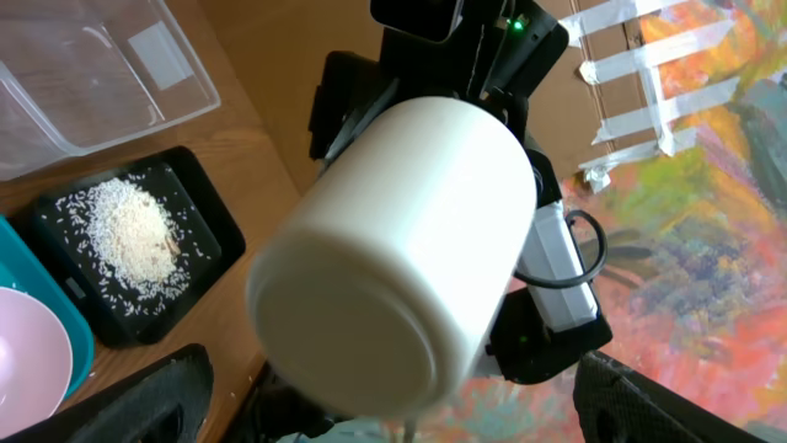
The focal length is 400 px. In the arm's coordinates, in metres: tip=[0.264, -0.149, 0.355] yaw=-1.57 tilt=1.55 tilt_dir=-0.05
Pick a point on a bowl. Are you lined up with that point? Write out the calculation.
Bowl: pixel (37, 362)
Where the gripper would land if lowered vertically: left of the picture
Error right in the picture ≈ 0.044 m
Error up in the picture ≈ 0.163 m
Picture right, in the arm's axes = (cos(yaw), sin(yaw)) = (cos(-1.57), sin(-1.57)) = (0.001, -1.000)
Picture up, in the arm's axes = (-sin(yaw), cos(yaw)) = (1.000, 0.001)
Move = error right · picture right + error up · picture up = 0.044 · (0.001, -1.000) + 0.163 · (1.000, 0.001) = (0.163, -0.044) m
Goal = tip + move = (0.264, -0.149) + (0.163, -0.044) = (0.427, -0.193) m
Distance to move = √(0.163² + (-0.044)²) = 0.169 m
Lined up (within 0.02 m)? 0.169 ≥ 0.02, so no
